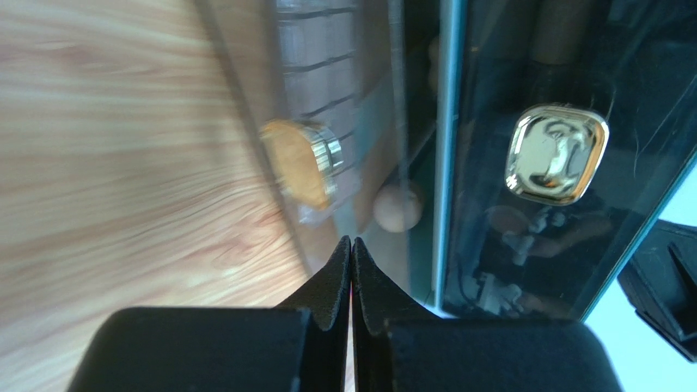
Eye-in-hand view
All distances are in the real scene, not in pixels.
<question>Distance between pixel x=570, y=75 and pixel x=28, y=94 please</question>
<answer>16.1 cm</answer>
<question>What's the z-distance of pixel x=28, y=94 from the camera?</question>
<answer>9.3 cm</answer>
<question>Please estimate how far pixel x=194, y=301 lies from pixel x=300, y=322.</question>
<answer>15.3 cm</answer>
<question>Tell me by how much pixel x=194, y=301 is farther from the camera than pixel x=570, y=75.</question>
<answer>4.9 cm</answer>
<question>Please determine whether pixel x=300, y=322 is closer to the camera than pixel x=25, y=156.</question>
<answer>Yes</answer>
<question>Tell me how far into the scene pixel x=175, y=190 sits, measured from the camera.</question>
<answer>14.0 cm</answer>
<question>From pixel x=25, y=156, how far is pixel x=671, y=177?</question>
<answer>19.9 cm</answer>
